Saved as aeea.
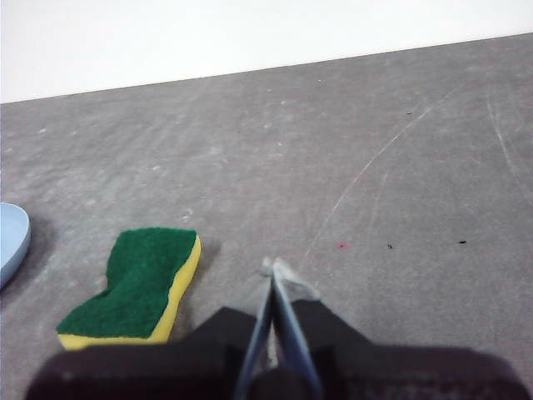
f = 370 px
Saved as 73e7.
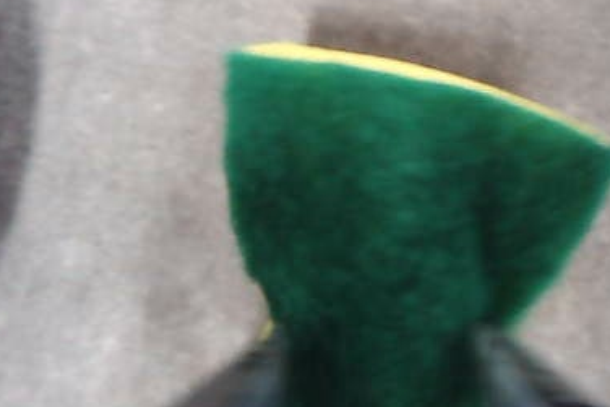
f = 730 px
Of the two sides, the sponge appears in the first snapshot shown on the left.
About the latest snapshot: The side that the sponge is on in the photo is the right.
